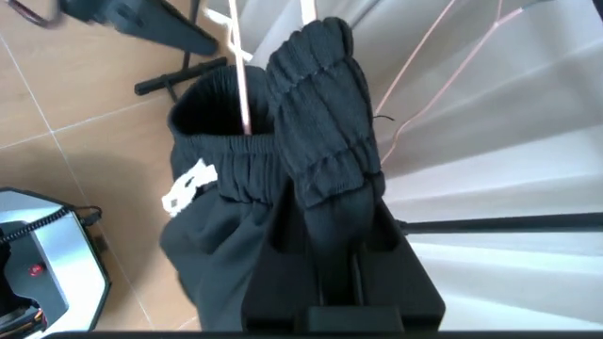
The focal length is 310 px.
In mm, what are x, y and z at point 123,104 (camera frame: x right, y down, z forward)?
(-654, -246, 1120)

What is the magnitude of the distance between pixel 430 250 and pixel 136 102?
1.157m

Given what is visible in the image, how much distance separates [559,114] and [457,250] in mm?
488

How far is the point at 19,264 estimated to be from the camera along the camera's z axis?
77.1cm

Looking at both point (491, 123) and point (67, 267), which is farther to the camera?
point (67, 267)

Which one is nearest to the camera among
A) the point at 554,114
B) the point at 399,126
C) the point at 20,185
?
the point at 554,114

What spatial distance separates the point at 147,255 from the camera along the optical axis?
42.72 inches

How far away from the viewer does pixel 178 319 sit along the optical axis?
1104 millimetres

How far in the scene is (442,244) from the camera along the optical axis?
86.7 cm

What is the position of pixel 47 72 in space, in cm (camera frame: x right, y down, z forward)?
(-89.1, -35.0, 105.3)

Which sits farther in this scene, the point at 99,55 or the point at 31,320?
the point at 99,55

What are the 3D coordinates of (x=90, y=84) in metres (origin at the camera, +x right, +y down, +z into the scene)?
(-0.762, -0.317, 1.092)

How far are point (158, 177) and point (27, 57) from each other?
60.3 centimetres

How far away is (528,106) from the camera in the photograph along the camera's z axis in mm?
483

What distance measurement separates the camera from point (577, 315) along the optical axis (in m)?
0.622

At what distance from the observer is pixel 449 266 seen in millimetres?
893

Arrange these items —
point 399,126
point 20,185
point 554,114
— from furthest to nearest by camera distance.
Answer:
point 20,185
point 399,126
point 554,114

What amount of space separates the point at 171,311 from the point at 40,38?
3.578 ft

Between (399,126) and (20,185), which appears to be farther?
(20,185)

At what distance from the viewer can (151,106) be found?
115.0cm

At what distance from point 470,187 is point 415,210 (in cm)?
23.5

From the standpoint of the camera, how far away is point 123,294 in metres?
1.069

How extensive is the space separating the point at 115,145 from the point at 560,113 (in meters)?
1.252
